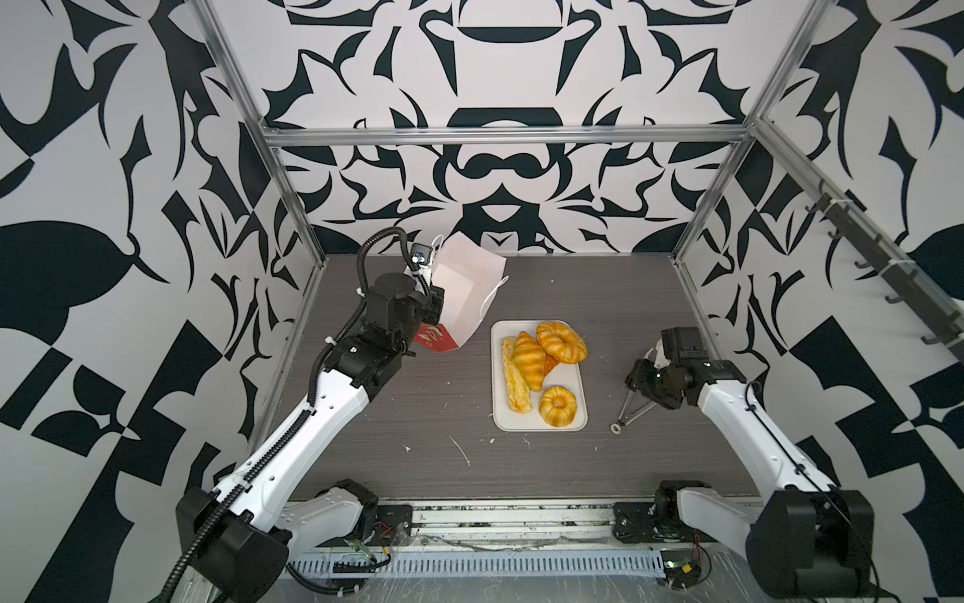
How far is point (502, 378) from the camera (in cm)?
94.1
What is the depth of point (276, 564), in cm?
44.1
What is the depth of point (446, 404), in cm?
91.6
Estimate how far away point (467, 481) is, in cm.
81.2
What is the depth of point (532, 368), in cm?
89.5
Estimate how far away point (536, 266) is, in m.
1.225
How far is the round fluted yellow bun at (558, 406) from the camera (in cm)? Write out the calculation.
Actual size ≈ 8.7 cm
Edge pixels: (543, 392), (572, 420)
Apparent size = sqrt((572 - 543)^2 + (420 - 392)^2) = 40 px
Focal length ≈ 380 px
Depth = focal length * actual size / apparent size = 380 * 8.7 / 40 = 82.6 cm
